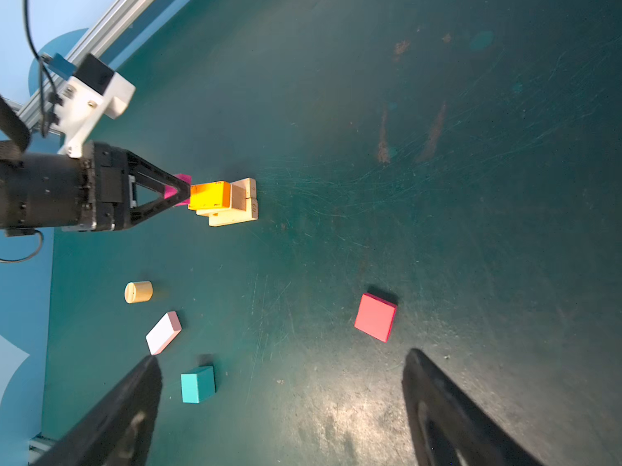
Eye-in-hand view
[request] For my lab report, what is the width of the teal cube at pixel (196, 380) in centimeters? No need to be exact. Answer in JSON.
[reply] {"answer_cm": 4}
[request] How far away from the viewer does the red cube at pixel (377, 311) sit in centimeters? No need to be exact. Answer in JSON.
[reply] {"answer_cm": 25}
[request] What's the camera depth reading for the teal cube at pixel (196, 380) in centimeters? No need to be exact. Answer in JSON.
[reply] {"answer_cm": 34}
